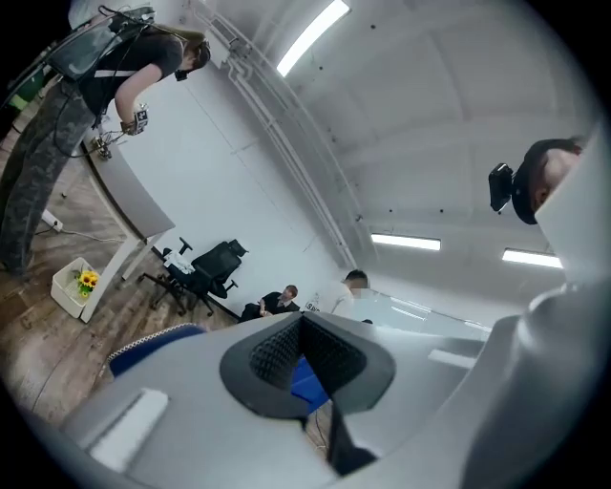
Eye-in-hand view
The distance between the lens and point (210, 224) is 7.3 feet.
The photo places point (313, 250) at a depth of 11.8 feet.
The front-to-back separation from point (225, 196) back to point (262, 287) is 1.6 feet.
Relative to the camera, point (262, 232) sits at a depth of 9.1 feet.
